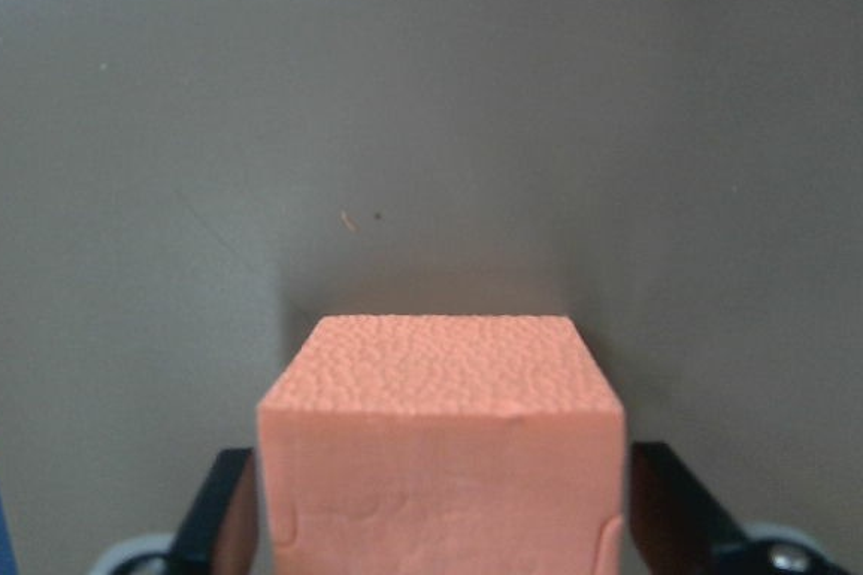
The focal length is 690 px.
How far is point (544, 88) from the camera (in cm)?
16.4
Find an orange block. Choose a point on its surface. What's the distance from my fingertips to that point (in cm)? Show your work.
Where the fingertips would meet: pixel (440, 468), depth ~ 16.0 cm
Orange block: pixel (433, 444), depth ~ 11.3 cm
Forward = object depth - fingertip depth = 11.3 - 16.0 = -4.7 cm
Right of the fingertips ~ -0.5 cm
Down from the fingertips ~ -2.1 cm
Total distance = sqrt(forward**2 + right**2 + down**2) = sqrt((-4.7)**2 + (-0.5)**2 + (-2.1)**2) = 5.2 cm
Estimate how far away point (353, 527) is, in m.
0.116
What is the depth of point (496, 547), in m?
0.114
